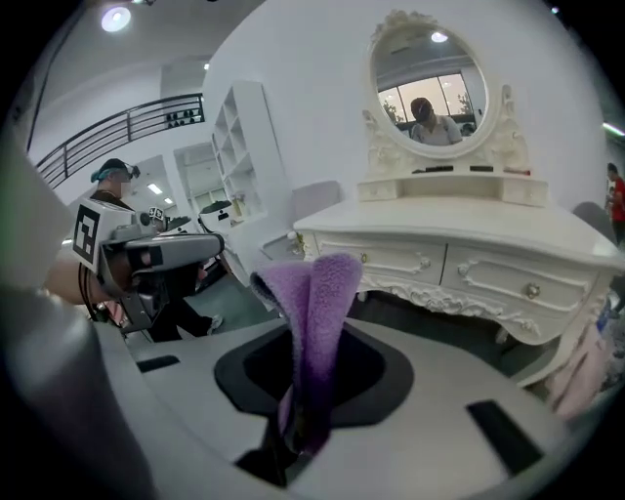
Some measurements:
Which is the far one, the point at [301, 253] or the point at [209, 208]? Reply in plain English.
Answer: Ranking the point at [301, 253] and the point at [209, 208] by depth, the farther comes out as the point at [209, 208].
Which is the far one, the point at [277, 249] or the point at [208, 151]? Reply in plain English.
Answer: Ranking the point at [277, 249] and the point at [208, 151] by depth, the farther comes out as the point at [208, 151].
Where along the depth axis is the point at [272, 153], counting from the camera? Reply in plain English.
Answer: The point at [272, 153] appears at a camera distance of 1.024 metres.
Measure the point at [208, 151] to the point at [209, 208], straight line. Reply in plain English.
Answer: The 3D distance between the point at [208, 151] and the point at [209, 208] comes to 2.002 metres.
